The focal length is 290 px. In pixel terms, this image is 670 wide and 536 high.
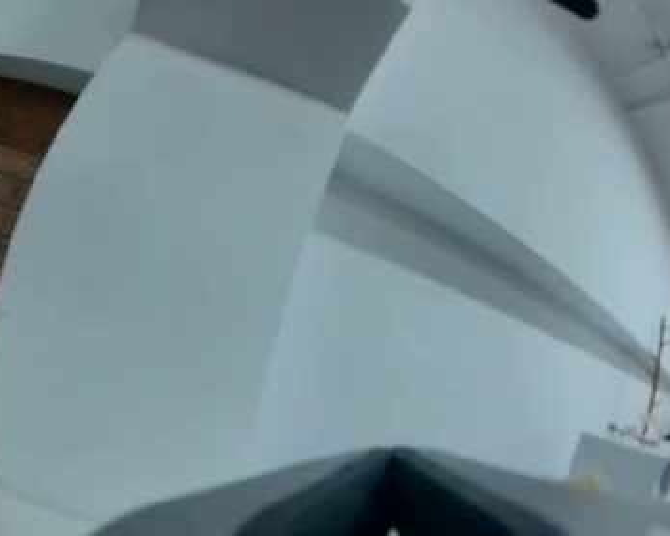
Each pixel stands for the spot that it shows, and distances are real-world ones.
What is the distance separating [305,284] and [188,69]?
0.424m

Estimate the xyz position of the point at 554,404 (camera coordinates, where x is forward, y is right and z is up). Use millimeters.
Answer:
(864, 868, -539)

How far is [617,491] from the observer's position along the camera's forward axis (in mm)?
418

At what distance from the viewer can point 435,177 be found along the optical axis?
0.549 meters

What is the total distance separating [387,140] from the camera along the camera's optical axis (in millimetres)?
517

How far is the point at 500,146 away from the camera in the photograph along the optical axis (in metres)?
0.642

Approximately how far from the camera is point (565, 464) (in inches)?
34.83

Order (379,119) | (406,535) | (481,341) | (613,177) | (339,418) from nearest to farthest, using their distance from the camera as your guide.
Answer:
(406,535) < (379,119) < (339,418) < (481,341) < (613,177)

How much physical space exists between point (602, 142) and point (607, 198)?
1.005 ft

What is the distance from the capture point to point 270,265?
40.4 centimetres

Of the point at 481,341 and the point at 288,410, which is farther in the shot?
the point at 481,341

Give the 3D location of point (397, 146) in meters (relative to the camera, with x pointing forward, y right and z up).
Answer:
(0.524, 0.111, 0.232)

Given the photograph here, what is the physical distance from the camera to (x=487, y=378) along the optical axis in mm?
739

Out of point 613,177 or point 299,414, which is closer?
point 299,414

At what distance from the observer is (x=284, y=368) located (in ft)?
1.831

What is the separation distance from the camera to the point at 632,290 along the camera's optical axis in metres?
0.961

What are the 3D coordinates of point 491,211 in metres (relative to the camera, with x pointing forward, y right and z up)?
(0.598, 0.350, 0.138)

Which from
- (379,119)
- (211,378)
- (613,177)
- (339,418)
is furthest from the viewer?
(613,177)

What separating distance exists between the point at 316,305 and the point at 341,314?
0.058 metres

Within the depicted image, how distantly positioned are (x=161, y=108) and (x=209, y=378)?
0.379 meters

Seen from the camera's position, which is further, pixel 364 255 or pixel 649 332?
pixel 649 332

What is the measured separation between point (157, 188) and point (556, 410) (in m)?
1.403

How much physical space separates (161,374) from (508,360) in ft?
2.969
